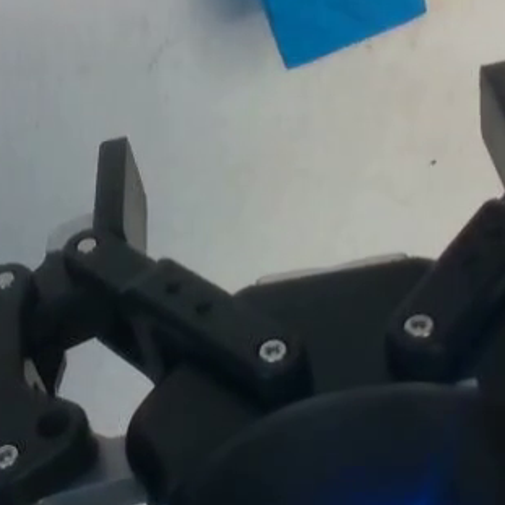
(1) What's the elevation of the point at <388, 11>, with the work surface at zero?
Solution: 55 mm.
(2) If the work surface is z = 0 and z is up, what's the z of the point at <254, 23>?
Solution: 0 mm.
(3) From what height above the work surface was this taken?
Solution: 350 mm.
